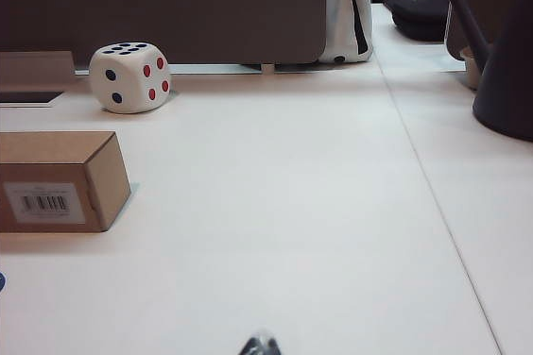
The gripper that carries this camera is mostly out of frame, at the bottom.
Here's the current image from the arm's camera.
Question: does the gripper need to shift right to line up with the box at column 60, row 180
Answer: no

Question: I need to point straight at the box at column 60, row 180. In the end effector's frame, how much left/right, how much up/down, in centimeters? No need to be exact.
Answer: left: 19 cm, down: 10 cm

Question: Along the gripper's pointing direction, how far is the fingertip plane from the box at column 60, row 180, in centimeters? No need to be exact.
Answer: about 23 cm

